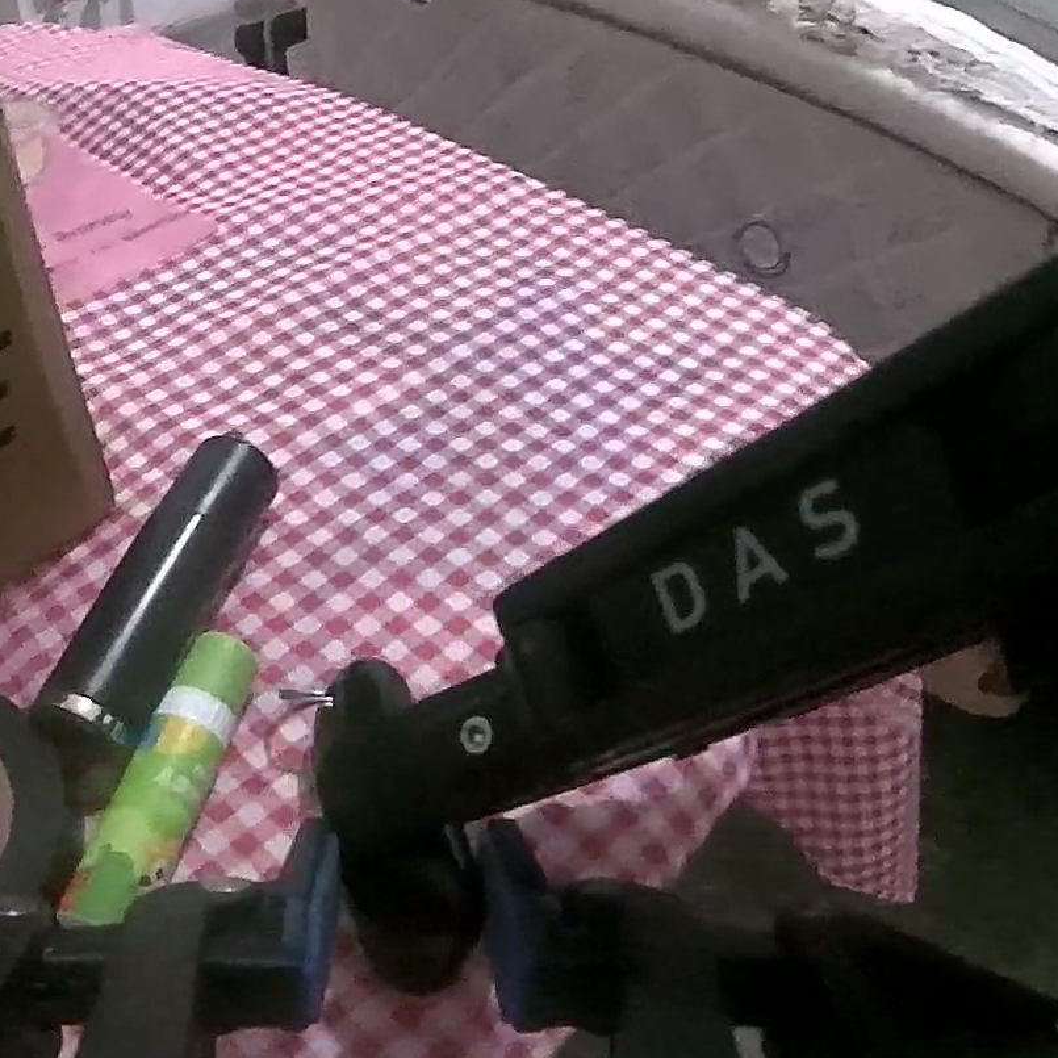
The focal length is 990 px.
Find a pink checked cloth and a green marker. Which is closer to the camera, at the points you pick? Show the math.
Pink checked cloth: pixel (467, 364), depth ≈ 27.0 cm
Green marker: pixel (138, 839), depth ≈ 17.1 cm
Compare the depths: 17.1 < 27.0
Closer to the camera: green marker
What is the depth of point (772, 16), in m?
0.44
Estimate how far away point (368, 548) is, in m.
0.23
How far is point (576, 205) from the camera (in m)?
0.33
